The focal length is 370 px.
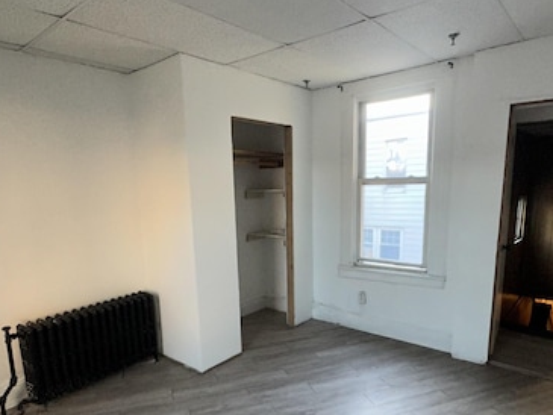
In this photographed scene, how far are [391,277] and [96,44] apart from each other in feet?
10.2

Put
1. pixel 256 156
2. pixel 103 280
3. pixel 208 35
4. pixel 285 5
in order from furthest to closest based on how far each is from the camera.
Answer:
pixel 256 156 → pixel 103 280 → pixel 208 35 → pixel 285 5

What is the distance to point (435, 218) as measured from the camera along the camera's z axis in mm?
3401

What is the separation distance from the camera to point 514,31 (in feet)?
8.63

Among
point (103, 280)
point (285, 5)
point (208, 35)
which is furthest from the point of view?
point (103, 280)

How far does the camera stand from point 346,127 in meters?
3.92

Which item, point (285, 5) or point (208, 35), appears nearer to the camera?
point (285, 5)

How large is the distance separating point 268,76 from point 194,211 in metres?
1.48

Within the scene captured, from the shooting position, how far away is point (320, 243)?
4.16m

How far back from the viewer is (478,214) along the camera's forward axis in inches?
120

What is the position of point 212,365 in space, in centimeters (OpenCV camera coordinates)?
(-55, 139, 305)

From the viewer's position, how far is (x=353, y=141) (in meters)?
3.88

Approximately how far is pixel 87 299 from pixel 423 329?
303 cm

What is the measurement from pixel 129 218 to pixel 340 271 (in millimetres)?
2209

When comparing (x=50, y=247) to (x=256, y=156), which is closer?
(x=50, y=247)

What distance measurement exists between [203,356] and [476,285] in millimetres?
2361

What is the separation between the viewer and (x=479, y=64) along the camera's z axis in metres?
3.02

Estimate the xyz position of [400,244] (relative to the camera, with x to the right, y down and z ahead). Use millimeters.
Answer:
(1246, 403, 3699)

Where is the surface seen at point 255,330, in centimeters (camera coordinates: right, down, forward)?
(-23, 137, 389)

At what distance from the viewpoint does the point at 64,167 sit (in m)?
2.90

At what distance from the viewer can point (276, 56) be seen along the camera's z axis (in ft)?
9.90

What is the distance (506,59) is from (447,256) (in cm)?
156
